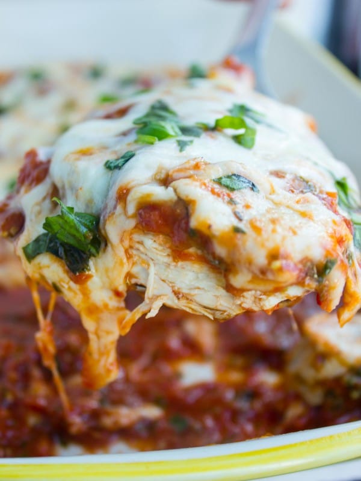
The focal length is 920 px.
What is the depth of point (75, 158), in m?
0.29
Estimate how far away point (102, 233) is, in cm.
27.5
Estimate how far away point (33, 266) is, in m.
0.28
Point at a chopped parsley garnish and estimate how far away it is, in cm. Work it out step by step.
Location: (68, 238)
Edge pixels: (23, 247), (98, 233)
Size in the image = sqrt((98 - 23)**2 + (247 - 233)**2) = 76 px
Physical size ~ 2.3 cm
Distance from the camera = focal length * physical size / size in the image = 920 * 2.3 / 76 = 27.8 cm
